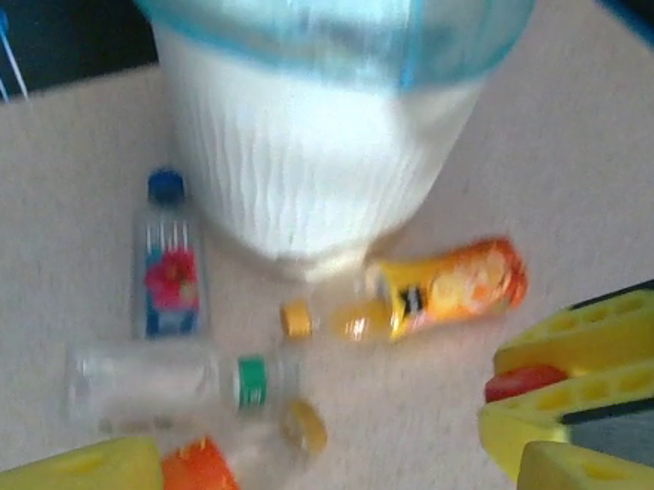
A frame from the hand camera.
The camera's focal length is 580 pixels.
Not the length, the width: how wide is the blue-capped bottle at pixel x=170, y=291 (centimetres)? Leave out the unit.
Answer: 5.0
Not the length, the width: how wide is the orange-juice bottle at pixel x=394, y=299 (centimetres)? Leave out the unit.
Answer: 5.8
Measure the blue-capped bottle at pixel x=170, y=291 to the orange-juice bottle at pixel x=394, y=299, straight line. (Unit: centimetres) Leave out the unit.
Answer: 16.7
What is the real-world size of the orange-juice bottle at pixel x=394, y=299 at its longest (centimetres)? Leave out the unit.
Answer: 20.2
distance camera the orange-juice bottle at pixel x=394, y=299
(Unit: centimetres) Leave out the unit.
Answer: 44.2
